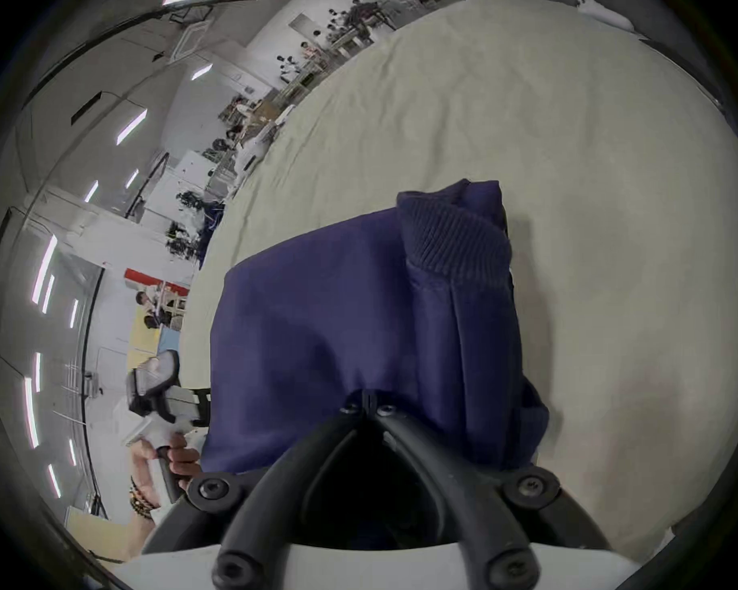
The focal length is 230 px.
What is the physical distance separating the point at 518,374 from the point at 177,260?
4514mm

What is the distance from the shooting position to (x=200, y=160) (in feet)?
12.983

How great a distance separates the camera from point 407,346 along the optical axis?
0.098 meters

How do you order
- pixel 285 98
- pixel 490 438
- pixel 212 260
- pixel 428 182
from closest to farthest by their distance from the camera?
pixel 490 438 → pixel 428 182 → pixel 212 260 → pixel 285 98

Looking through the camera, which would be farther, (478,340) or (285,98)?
(285,98)

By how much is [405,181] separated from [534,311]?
128mm

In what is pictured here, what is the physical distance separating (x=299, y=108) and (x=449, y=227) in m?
0.879

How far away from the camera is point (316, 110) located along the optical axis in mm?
420

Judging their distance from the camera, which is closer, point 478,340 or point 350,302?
point 478,340

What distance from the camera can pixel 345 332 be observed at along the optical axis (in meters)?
0.119

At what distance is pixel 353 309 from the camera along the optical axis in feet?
0.384

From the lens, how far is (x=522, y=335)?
0.087 meters

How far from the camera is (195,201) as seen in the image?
10.385ft

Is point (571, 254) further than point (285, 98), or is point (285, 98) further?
point (285, 98)

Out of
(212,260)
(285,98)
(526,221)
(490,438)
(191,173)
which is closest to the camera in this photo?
(490,438)

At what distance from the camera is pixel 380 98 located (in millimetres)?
233

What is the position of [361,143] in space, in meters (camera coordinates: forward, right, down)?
(0.220, -0.009, -0.169)

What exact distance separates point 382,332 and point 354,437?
49mm

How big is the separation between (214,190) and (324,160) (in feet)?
17.576

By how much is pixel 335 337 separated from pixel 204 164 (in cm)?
635.3

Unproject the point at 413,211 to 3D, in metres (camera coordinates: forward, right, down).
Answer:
(0.081, 0.016, -0.031)

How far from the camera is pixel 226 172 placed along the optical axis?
410.9 cm

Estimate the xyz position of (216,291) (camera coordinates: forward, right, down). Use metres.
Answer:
(0.476, -0.369, -0.007)
